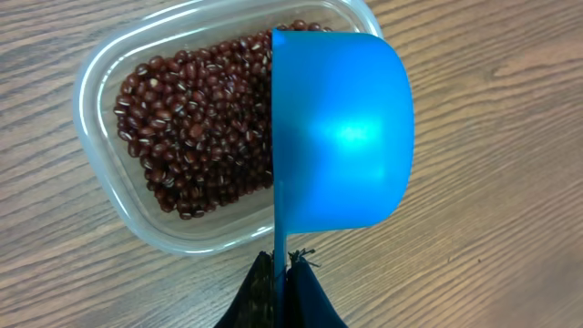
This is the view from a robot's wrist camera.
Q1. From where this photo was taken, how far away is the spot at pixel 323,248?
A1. 25.4 centimetres

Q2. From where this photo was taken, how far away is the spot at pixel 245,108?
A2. 18.4 centimetres

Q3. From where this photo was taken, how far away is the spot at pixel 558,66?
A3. 31.0 centimetres

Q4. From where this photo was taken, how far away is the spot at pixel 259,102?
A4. 18.7 centimetres

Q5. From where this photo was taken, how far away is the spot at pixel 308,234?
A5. 24.8 centimetres

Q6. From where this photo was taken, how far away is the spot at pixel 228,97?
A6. 17.5 centimetres

